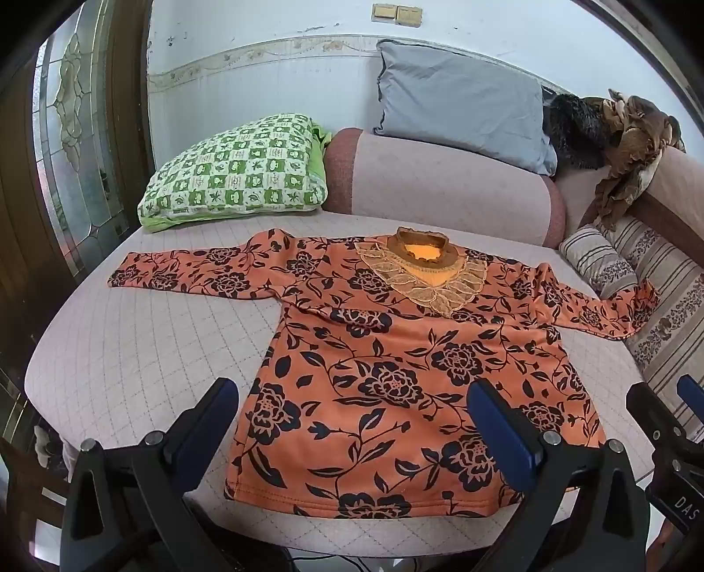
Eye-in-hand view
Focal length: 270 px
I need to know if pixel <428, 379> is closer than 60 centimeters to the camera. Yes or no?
Yes.
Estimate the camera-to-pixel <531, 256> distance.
Approx. 62.7 centimeters.
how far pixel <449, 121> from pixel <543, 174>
Approx. 39.2 centimeters.
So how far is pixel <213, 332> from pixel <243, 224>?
Approx. 35.9 centimeters.
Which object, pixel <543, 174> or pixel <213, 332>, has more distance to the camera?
Pixel <543, 174>.
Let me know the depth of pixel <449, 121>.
Approx. 66.1 centimeters.
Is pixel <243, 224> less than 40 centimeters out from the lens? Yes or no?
No.
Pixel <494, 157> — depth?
Approx. 69.0 centimeters.
